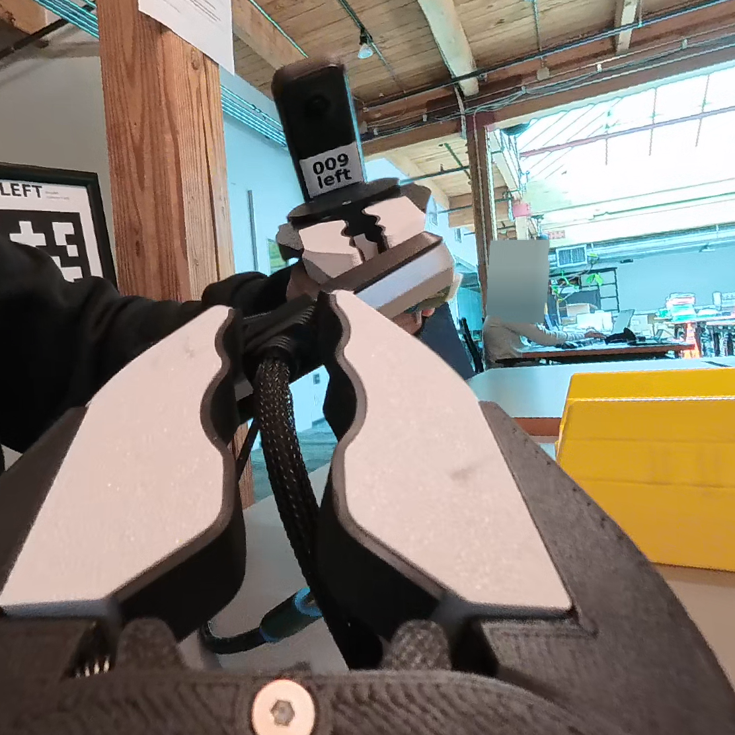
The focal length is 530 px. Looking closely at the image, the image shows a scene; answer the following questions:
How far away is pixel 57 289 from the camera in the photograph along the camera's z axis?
425 mm

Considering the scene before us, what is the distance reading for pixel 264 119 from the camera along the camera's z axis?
458.1cm

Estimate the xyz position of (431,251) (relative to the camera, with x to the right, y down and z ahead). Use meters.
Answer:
(0.019, -0.037, 0.174)

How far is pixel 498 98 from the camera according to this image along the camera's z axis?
5.054 m

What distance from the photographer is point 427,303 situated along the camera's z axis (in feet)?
0.743

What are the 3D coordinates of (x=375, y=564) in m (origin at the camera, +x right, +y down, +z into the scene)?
(0.000, 0.025, 0.071)

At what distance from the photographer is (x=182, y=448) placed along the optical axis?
8.2cm

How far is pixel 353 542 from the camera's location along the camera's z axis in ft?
0.238

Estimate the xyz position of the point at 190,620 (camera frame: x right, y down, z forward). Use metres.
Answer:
(-0.025, 0.035, 0.072)

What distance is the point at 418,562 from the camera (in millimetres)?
71

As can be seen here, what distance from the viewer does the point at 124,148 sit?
3.087 ft

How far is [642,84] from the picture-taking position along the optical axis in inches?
191.18
